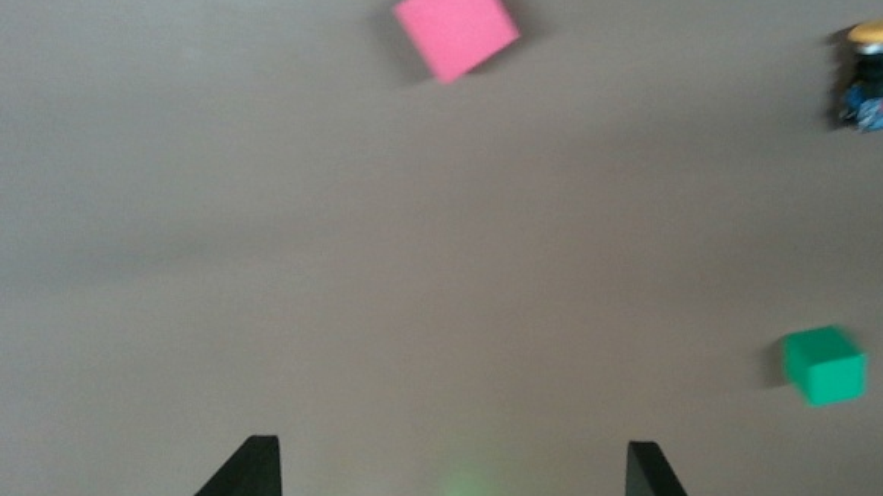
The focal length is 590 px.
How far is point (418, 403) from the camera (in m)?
0.599
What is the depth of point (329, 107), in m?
0.468
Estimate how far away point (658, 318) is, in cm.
56.1
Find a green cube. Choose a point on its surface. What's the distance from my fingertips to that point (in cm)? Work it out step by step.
Where the fingertips would meet: pixel (454, 472), depth ≈ 16.4 cm
Green cube: pixel (826, 364), depth ≈ 53.1 cm
Forward = object depth − fingertip depth = 53.1 − 16.4 = 36.7 cm
Right of the fingertips ≈ 31.4 cm
Down from the fingertips ≈ 4.2 cm
Distance = √(forward² + right² + down²) = √(36.7² + 31.4² + 4.2²) = 48.5 cm
